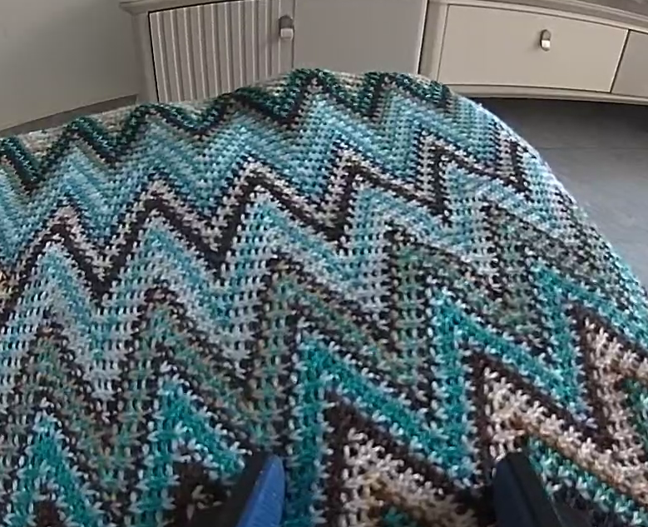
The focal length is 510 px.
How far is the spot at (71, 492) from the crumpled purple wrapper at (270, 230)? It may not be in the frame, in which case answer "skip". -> skip
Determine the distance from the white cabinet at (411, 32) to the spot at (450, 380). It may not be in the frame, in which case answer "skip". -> 1079mm.
